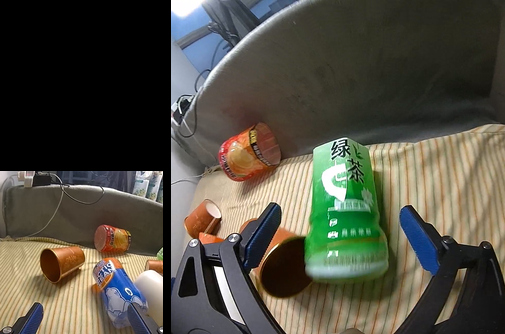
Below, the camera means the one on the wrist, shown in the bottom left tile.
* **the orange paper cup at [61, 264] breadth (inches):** 2.4
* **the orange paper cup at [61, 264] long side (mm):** 100
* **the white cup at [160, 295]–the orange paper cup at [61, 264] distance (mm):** 181
